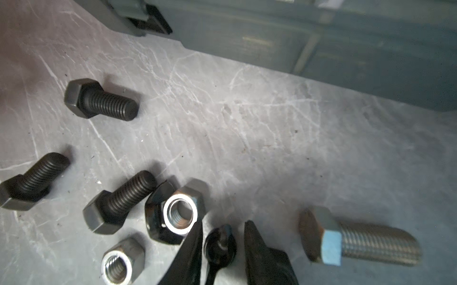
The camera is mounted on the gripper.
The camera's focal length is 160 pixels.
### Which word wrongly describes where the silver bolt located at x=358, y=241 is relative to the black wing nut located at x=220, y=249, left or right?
Left.

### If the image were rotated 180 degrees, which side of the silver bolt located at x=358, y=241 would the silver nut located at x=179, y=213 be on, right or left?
Right.

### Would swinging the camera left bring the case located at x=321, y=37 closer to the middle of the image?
No.

